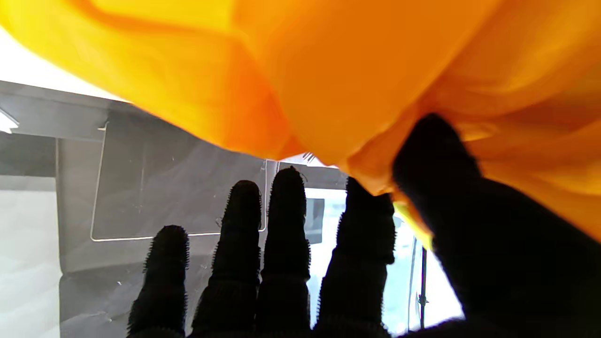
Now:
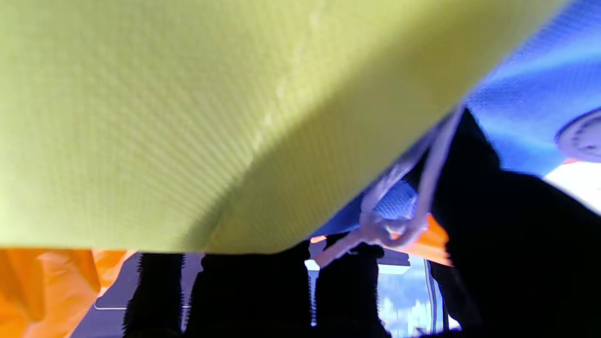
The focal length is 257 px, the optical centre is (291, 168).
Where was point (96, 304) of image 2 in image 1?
[93, 233]
